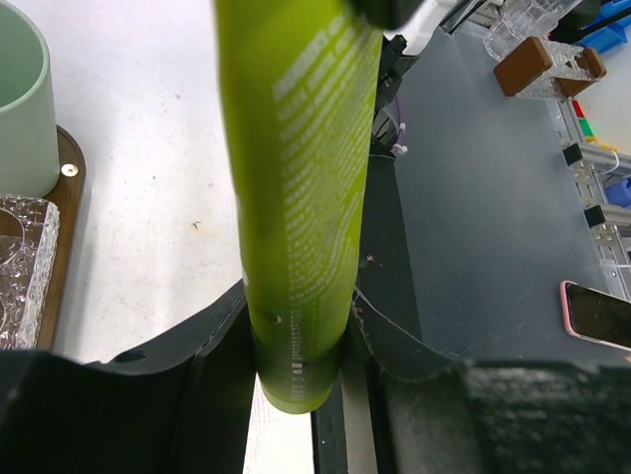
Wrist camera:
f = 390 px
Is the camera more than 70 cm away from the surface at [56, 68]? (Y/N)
N

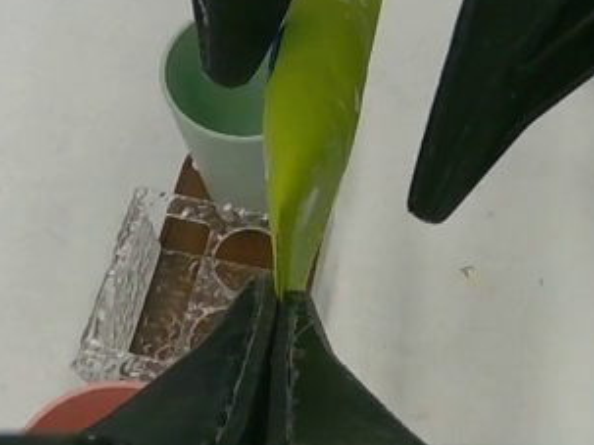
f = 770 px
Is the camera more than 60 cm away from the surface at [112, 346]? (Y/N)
N

